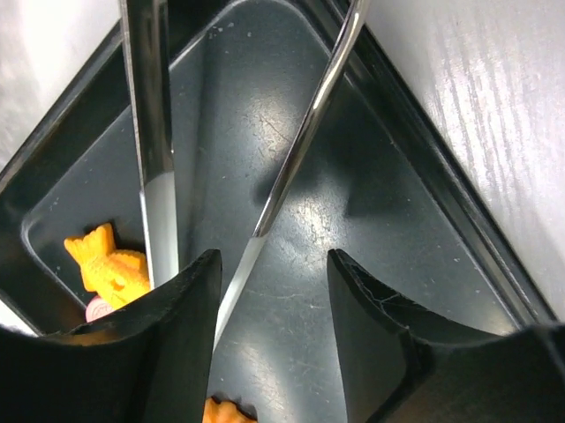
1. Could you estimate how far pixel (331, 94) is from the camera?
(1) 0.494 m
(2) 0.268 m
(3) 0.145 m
(3) 0.145 m
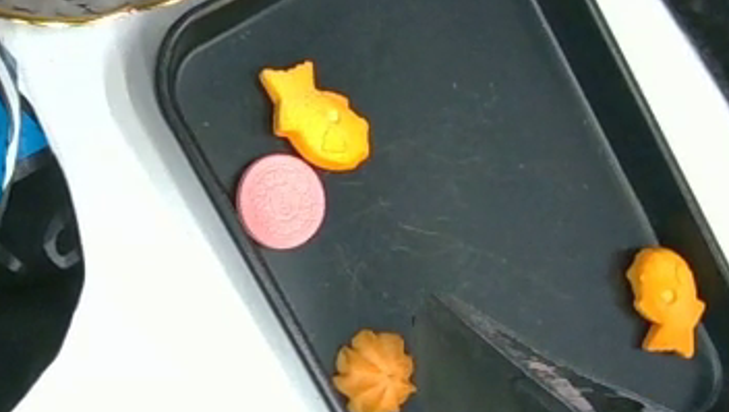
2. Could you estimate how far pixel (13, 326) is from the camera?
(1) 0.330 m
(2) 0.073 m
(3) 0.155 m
(1) 0.330 m
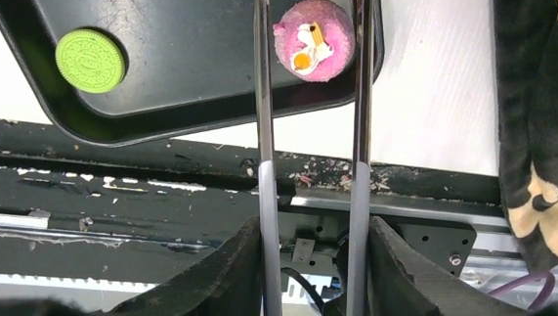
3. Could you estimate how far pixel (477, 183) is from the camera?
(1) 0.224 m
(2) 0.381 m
(2) 0.381 m
